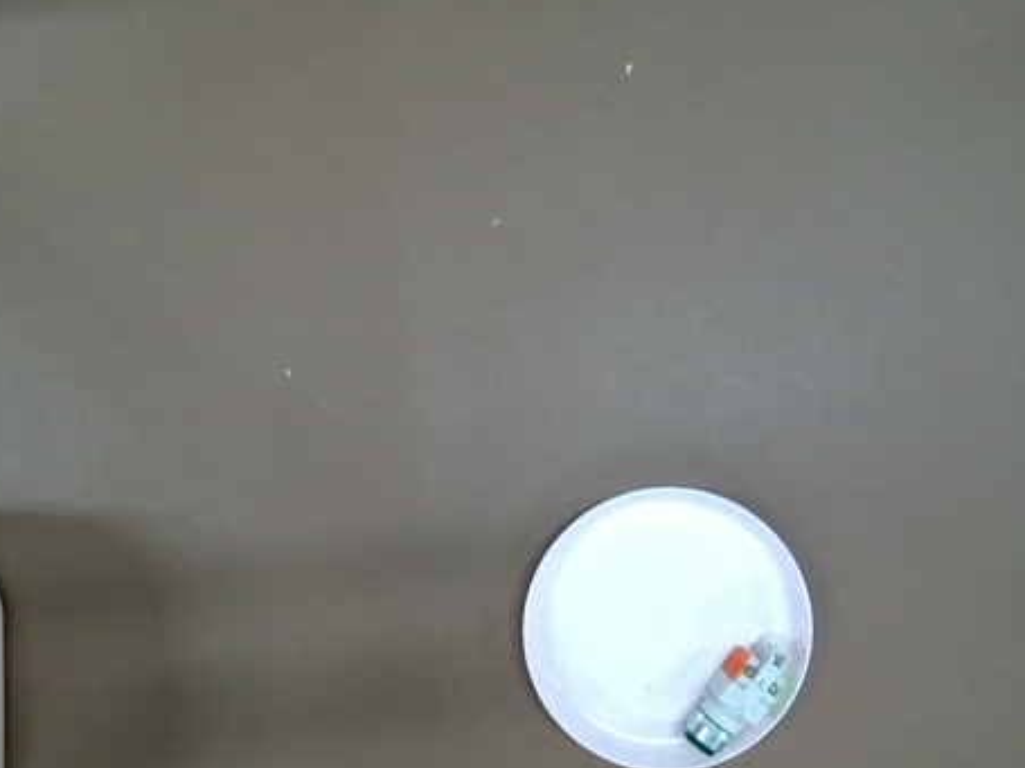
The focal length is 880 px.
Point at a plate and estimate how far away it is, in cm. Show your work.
Position in the image: (665, 577)
Endpoints: (523, 630), (812, 630)
Size in the image = 812 - 523 = 289 px
True size ≈ 18.5 cm
Depth = focal length × true size / size in the image = 880 × 18.5 / 289 = 56.3 cm
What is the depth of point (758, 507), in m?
0.571
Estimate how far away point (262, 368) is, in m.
0.576
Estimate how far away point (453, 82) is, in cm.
56.2
